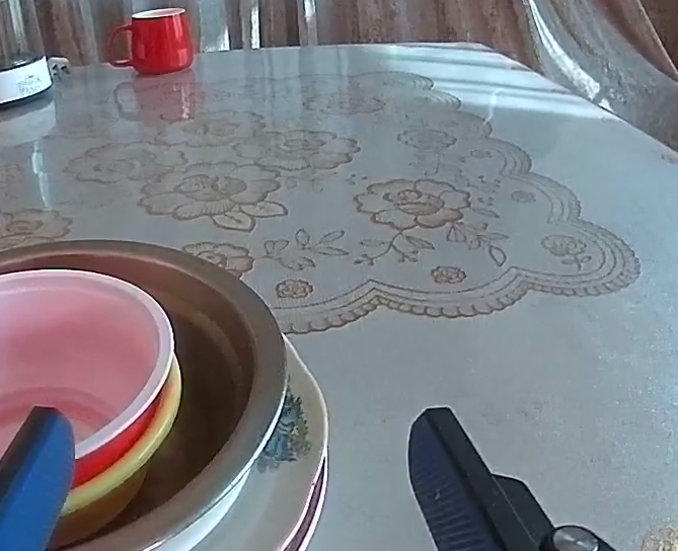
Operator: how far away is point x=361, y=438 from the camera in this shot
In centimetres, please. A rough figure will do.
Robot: 26 centimetres.
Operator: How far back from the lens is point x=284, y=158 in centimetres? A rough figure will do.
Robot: 54 centimetres.
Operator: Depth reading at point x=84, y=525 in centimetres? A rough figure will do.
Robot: 15 centimetres.
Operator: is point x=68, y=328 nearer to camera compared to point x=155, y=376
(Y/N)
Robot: N.
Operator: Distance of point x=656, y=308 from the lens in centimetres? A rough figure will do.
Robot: 35 centimetres.
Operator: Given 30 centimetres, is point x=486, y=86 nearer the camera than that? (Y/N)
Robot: N.
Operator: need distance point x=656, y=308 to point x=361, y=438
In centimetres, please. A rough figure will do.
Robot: 21 centimetres.
